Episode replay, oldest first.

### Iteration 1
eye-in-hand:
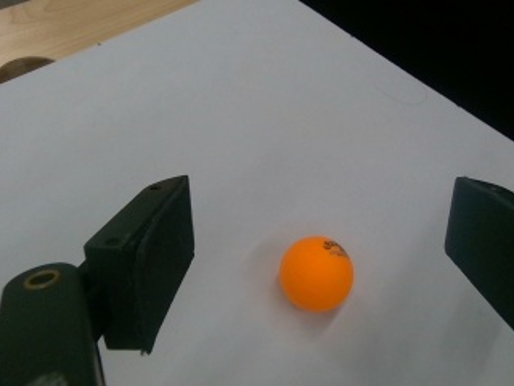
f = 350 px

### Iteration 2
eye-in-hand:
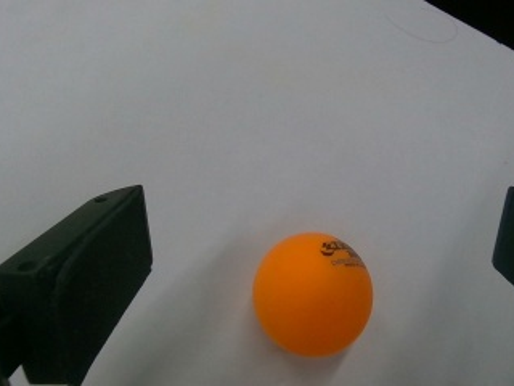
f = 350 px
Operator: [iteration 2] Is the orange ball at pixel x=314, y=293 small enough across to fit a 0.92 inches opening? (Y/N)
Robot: N
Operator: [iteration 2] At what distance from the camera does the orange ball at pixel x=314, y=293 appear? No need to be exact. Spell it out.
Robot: four inches
